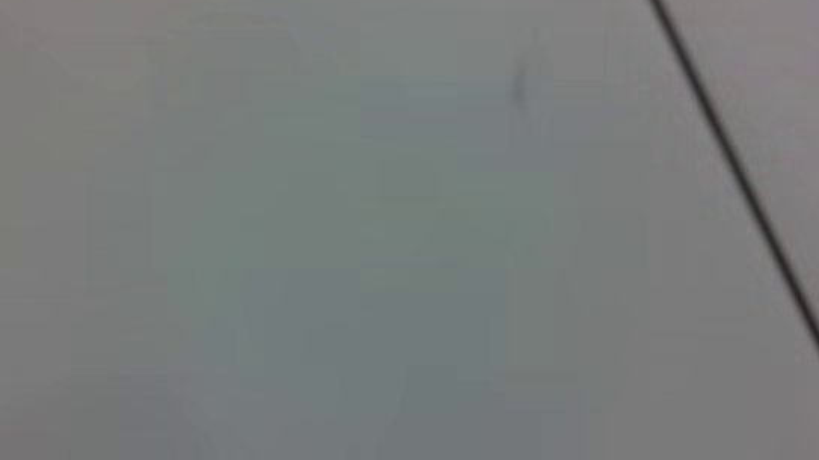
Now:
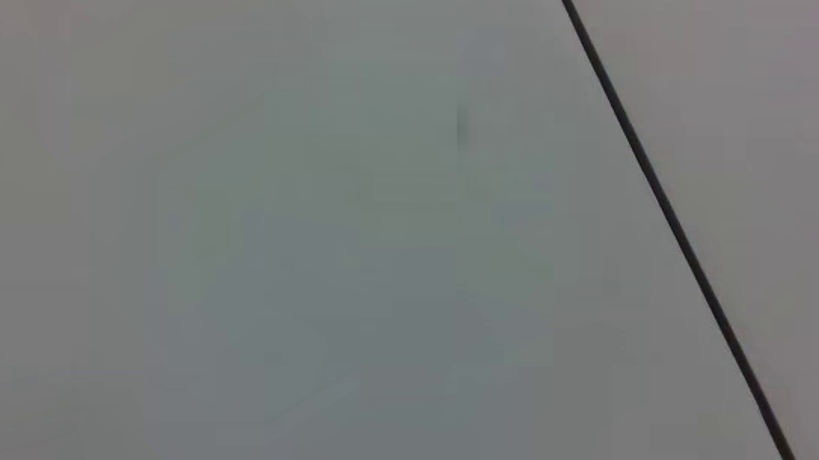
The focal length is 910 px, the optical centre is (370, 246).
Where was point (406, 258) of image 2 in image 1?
[462, 228]
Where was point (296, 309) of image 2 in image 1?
[347, 281]
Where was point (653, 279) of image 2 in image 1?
[727, 249]
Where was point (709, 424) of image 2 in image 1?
[787, 401]
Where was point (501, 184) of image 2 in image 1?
[562, 150]
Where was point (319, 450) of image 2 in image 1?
[372, 425]
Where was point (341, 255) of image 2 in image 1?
[394, 225]
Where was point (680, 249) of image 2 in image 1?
[756, 217]
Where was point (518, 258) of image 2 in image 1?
[580, 227]
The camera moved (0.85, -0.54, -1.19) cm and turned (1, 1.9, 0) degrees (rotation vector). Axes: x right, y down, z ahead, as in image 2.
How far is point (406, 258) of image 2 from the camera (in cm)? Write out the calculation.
Match in image 1: (462, 228)
Lens distortion: small
Corrected for the turn = (462, 228) rotated by (-1, -1.9, 0) degrees = (432, 244)
Parallax in x = 432 − 406 = 26 px
Pixels from centre = 432 − 370 = 62 px
Depth = (focal length × move right − pixels from centre × move ahead) / parallax = (910 × 0.85 − 62 × (-1.19)) / 26 = (773.5 − (-73.78)) / 26 = 847.28 / 26 = 32.6 cm
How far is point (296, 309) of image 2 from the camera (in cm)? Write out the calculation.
Match in image 1: (347, 281)
Lens distortion: small
Corrected for the turn = (347, 281) rotated by (-1, -1.9, 0) degrees = (317, 297)
Parallax in x = 317 − 296 = 21 px
Pixels from centre = 317 − 370 = -53 px
Depth = (focal length × move right − pixels from centre × move ahead) / parallax = (910 × 0.85 − (-53) × (-1.19)) / 21 = (773.5 − 63.07) / 21 = 710.43 / 21 = 33.8 cm
